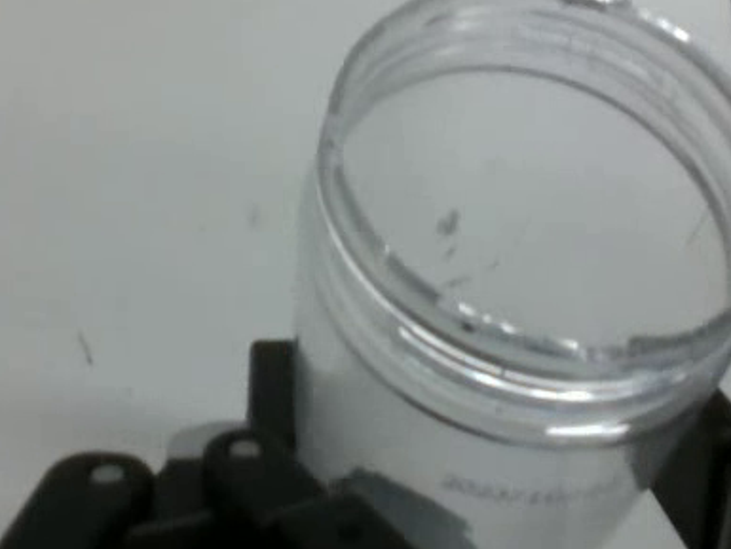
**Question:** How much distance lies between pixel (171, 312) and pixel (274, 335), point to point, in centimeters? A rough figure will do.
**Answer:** 3 cm

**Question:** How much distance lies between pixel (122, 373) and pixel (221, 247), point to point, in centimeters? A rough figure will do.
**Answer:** 5 cm

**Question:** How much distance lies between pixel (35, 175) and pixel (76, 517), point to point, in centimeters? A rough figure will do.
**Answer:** 24 cm

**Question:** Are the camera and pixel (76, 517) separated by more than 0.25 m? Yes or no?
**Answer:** No

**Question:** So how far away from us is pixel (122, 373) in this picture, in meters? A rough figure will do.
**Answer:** 0.32 m

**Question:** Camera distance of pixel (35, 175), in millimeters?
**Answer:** 352 mm

